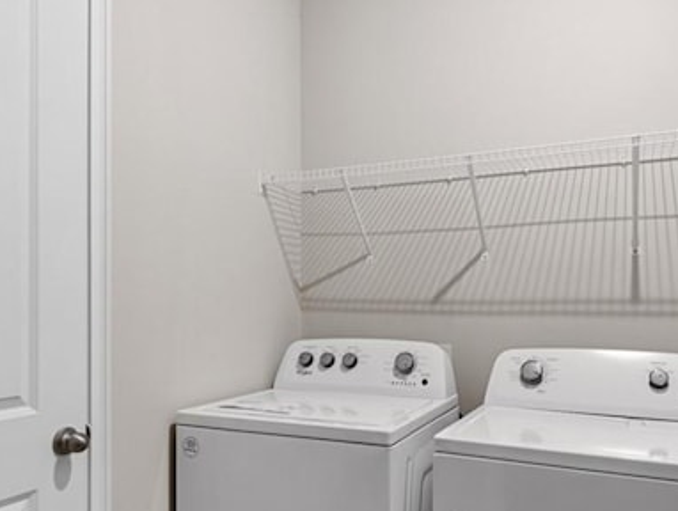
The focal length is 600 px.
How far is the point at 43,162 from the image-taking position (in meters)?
1.32

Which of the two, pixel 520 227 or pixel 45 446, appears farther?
pixel 520 227

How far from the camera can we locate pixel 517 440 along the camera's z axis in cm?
132

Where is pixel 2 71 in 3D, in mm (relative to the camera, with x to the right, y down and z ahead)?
(-676, -366, 1249)

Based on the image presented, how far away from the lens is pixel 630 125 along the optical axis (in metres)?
1.90

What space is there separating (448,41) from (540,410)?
1323 mm

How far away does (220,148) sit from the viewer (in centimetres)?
196

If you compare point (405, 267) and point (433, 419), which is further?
point (405, 267)

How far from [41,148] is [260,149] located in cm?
94

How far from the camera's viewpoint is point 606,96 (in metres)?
1.94

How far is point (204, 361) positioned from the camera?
181cm

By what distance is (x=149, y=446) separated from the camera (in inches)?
62.3

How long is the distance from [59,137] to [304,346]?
1088 mm

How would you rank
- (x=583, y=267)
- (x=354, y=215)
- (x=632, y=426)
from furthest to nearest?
(x=354, y=215), (x=583, y=267), (x=632, y=426)

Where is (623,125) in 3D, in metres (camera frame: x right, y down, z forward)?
(0.90, -0.41, 1.91)

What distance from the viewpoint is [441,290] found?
214 centimetres

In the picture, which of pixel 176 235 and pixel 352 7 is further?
pixel 352 7

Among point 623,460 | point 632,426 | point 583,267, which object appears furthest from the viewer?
point 583,267

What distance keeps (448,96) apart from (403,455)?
4.29 feet

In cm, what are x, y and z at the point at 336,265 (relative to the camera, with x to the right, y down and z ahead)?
(-1, 4, 234)

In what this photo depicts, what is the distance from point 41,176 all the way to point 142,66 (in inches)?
18.8

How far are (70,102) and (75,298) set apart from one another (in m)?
0.45

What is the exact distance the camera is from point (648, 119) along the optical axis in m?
1.88
